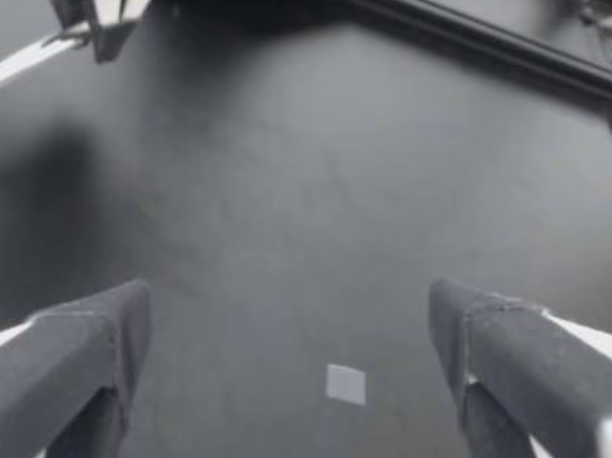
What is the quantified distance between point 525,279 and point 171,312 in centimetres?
21.3

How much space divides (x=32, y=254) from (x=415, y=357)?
0.19m

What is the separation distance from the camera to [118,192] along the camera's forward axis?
43.7cm

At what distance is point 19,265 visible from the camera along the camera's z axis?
38.6 centimetres

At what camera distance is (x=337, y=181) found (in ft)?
1.64

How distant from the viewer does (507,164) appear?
1.874 feet

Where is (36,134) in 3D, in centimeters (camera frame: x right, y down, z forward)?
(-13.6, -4.8, 44.4)

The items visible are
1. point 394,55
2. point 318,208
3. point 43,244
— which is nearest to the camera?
point 43,244

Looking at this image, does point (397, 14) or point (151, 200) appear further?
point (397, 14)

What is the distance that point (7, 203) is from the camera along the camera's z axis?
408mm

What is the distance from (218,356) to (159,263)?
5.6cm

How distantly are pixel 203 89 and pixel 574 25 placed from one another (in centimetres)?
37.9

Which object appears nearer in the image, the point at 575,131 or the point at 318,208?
the point at 318,208

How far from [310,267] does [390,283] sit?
4.5 centimetres

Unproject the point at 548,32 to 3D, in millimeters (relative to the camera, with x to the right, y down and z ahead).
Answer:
(198, -162, 719)

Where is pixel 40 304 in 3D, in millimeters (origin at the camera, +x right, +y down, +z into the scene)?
(-114, 33, 377)

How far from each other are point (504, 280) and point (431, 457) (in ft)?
0.45

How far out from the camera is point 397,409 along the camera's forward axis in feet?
1.33

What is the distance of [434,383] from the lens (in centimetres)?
42.2

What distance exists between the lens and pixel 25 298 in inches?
14.81

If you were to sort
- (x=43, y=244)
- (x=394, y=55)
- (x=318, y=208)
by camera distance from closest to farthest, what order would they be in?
1. (x=43, y=244)
2. (x=318, y=208)
3. (x=394, y=55)

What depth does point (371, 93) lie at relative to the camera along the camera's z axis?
1.878ft

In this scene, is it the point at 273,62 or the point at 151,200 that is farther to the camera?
the point at 273,62
